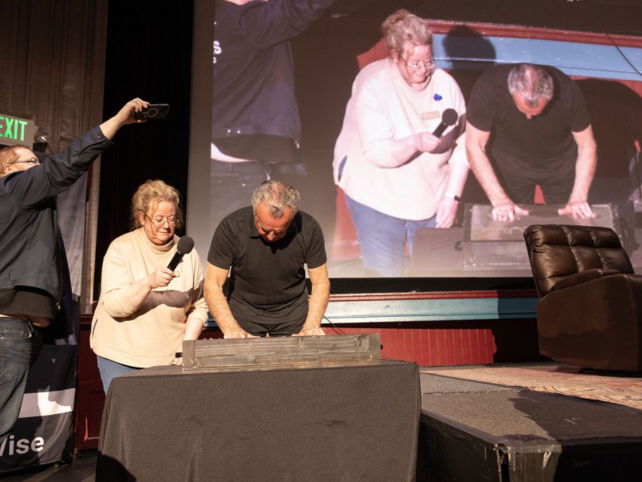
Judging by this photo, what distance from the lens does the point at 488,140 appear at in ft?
13.3

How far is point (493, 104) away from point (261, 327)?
3.06 metres

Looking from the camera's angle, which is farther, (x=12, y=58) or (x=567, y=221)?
(x=567, y=221)

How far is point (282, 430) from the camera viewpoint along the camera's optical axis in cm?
127

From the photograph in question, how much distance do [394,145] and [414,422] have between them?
2874 millimetres

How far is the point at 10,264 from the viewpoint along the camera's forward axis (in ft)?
5.31

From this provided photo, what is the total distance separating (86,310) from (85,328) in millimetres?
121

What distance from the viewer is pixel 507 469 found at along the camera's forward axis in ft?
3.88

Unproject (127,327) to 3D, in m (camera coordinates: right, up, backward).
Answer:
(-0.71, -0.31, -1.82)

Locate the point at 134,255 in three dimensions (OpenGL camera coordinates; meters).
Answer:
(-0.72, -0.06, -1.93)

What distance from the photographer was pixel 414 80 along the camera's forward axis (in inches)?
158

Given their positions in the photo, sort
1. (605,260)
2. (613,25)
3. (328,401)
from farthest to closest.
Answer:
(613,25) → (605,260) → (328,401)

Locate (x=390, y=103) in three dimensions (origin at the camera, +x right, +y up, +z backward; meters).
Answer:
(0.55, 1.09, -3.95)

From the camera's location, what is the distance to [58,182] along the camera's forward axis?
1612mm

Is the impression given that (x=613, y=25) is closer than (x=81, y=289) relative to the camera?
No

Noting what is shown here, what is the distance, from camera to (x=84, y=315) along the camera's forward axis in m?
3.25

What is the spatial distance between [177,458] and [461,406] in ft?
3.46

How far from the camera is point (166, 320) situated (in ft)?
6.18

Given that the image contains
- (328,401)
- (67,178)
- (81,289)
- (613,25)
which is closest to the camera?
(328,401)

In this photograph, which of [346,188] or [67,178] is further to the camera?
[346,188]

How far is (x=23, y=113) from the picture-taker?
10.8 ft

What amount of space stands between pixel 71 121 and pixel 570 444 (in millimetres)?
3473

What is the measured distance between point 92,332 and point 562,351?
275 cm
